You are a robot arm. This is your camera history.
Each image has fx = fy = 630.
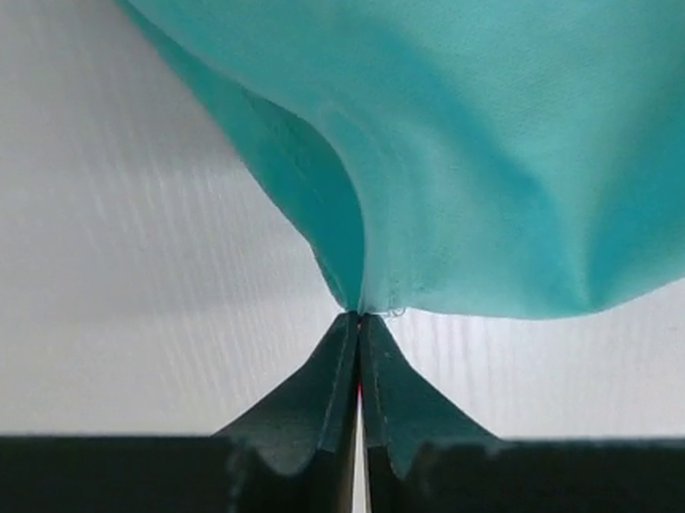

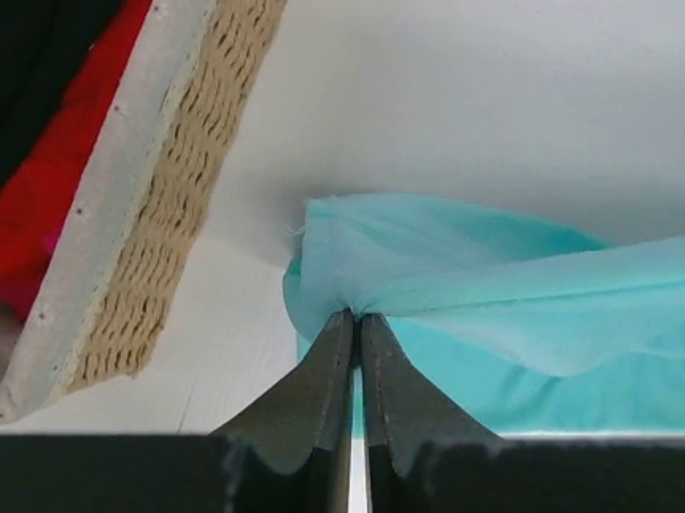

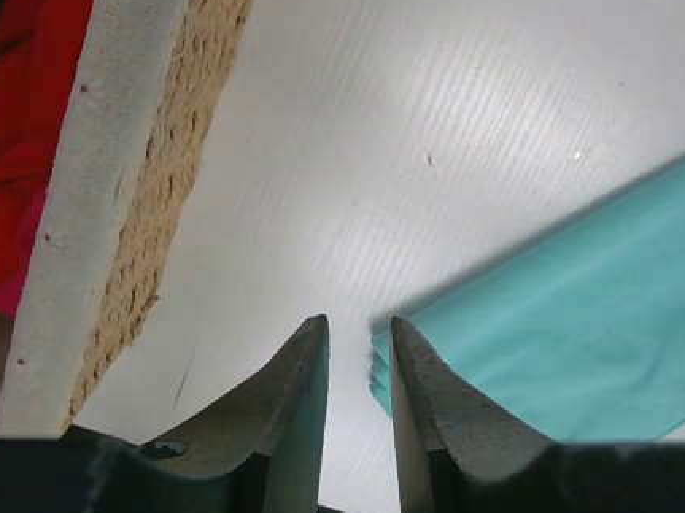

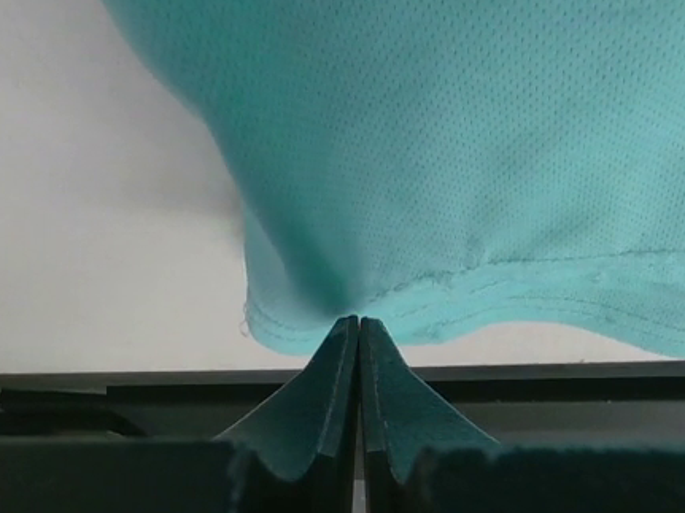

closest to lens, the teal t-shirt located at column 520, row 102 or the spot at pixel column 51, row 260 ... The teal t-shirt located at column 520, row 102.
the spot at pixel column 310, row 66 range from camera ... 12 cm.
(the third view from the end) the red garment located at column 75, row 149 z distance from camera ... 35 cm.
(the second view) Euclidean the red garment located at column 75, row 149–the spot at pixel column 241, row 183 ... 12 cm.
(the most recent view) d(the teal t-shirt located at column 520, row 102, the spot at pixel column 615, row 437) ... 24 cm.
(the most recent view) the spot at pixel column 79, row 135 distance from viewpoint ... 16 cm.
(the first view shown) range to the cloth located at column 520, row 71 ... 17 cm.
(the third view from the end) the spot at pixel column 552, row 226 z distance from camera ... 43 cm.
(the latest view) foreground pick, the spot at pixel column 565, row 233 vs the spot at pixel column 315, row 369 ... The spot at pixel column 315, row 369.
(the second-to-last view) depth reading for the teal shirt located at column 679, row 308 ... 38 cm.
